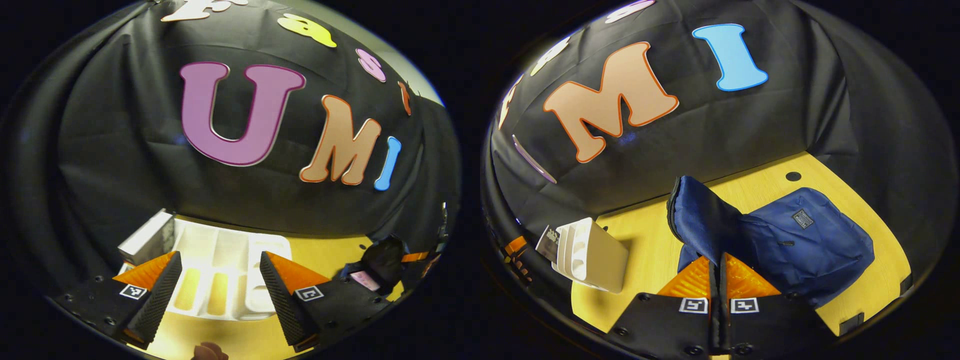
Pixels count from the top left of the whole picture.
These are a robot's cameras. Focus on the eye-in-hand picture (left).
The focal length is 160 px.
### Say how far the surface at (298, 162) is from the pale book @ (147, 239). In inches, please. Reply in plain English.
Just about 17.4 inches.

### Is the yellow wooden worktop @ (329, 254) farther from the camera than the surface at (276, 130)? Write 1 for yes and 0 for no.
1

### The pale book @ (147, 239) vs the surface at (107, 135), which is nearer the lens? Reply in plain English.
the pale book @ (147, 239)

